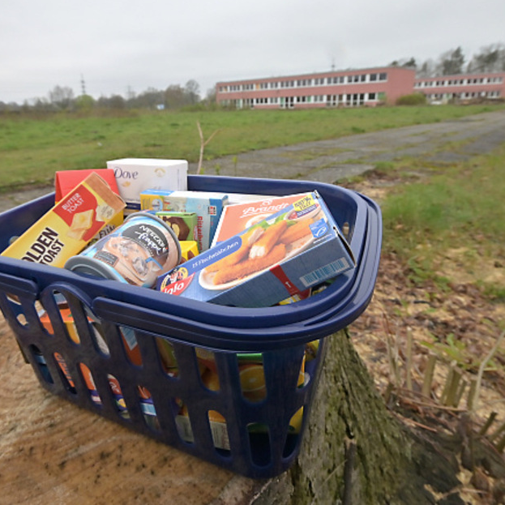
1. How long is the nescafé coffee tin in reality? A rough figure will do.
69 mm
2. Measure longest side of the frozen fish sticks box at 267,258. A rough figure will do.
90 mm
3. Measure the width of the nescafé coffee tin from the image. A rough figure will do.
41 mm
4. Of the frozen fish sticks box at 267,258 and the nescafé coffee tin, which sits deeper in the scene?
the nescafé coffee tin
